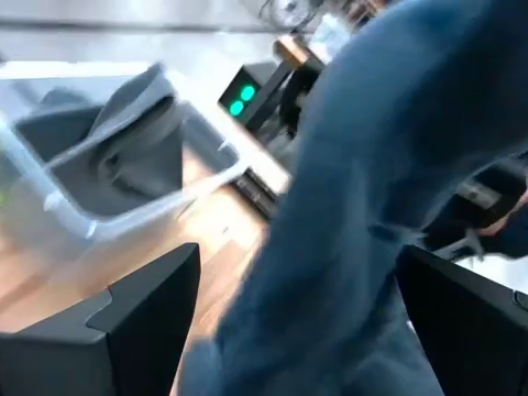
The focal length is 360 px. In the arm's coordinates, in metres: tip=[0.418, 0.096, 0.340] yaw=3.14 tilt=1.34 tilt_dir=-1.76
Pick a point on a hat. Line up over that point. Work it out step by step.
Hat: pixel (293, 319)
Going straight down, the gripper lands at: (305, 263)
Gap right in the picture ~ -0.006 m
Gap up in the picture ~ -0.023 m
Picture right, in the arm's axes = (cos(yaw), sin(yaw)) = (cos(3.14), sin(3.14)) = (-1.000, 0.002)
Picture up, in the arm's axes = (-sin(yaw), cos(yaw)) = (-0.002, -1.000)
Move = gap right * picture right + gap up * picture up = -0.006 * (-1.000, 0.002) + (-0.023) * (-0.002, -1.000) = (0.006, 0.023) m
Goal = tip + move = (0.418, 0.096) + (0.006, 0.023) = (0.424, 0.119) m
Distance to move = sqrt(0.006**2 + 0.023**2) = 0.024 m
Lined up already (within 0.02 m)? 0.024 >= 0.02, so no
